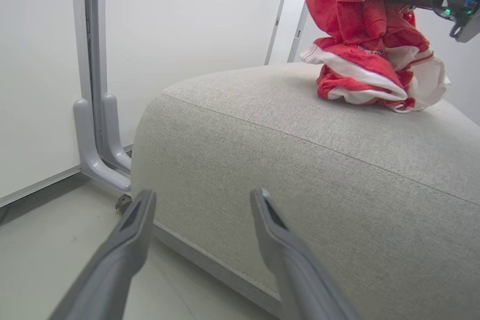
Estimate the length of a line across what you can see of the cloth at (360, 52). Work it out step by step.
Actual size ~ 17.6 cm
Opposite edges: (311, 47), (443, 62)
Size in pixels = sqrt((443 - 311)**2 + (62 - 47)**2) = 133 px
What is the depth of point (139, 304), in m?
0.446
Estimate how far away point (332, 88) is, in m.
0.319
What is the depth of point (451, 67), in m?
0.962
